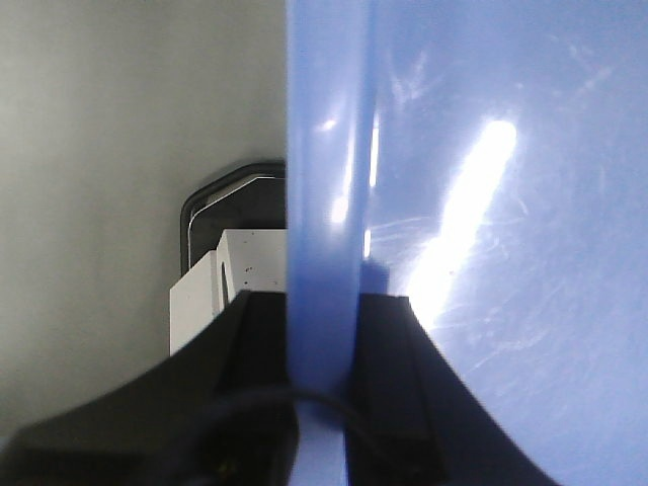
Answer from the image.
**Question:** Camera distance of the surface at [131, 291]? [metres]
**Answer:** approximately 1.079 m

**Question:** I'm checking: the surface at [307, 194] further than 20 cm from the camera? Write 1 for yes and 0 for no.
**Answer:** 0

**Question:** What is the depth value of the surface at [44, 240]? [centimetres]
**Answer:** approximately 101.9 cm

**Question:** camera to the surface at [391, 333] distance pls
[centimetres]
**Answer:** approximately 9.8 cm

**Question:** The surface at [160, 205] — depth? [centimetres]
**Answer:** approximately 101.2 cm

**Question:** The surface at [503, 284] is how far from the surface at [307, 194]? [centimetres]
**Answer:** approximately 11.0 cm

